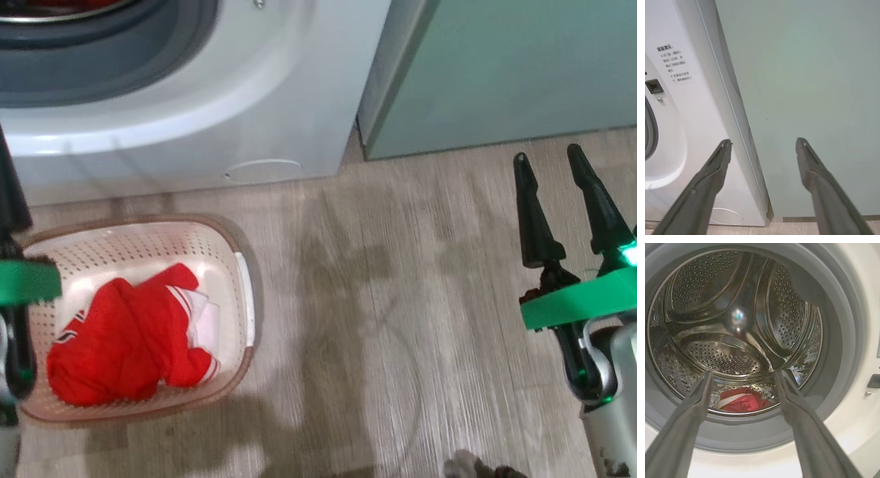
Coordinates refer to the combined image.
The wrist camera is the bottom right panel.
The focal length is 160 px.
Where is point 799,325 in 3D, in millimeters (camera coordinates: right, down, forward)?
(130, -125, 584)

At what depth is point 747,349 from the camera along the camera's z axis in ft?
2.049

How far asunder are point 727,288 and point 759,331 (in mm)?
182

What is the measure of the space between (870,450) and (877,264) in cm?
29.4

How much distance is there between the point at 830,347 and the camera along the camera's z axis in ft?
0.776

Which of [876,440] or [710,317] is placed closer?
[876,440]

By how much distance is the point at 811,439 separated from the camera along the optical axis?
0.067 meters

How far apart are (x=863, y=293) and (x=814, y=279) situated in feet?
0.193

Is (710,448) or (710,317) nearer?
(710,448)

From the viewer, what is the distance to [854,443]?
287 mm

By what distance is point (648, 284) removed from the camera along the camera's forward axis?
155 millimetres

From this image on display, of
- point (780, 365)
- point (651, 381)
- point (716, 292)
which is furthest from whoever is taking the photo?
point (780, 365)

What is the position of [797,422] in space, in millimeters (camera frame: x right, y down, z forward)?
(16, 30, 79)

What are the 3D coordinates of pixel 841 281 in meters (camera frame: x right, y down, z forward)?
(0.083, -0.083, 0.172)

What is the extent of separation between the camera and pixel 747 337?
0.602 metres

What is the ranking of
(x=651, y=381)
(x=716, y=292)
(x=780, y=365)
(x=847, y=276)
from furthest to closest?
(x=780, y=365), (x=716, y=292), (x=651, y=381), (x=847, y=276)

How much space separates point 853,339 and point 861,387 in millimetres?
83

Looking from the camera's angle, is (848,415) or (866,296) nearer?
(866,296)

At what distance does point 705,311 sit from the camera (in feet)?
1.775

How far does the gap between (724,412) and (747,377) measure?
0.313 meters

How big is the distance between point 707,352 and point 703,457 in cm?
39.2

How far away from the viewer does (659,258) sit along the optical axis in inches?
5.57

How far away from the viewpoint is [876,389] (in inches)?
9.95
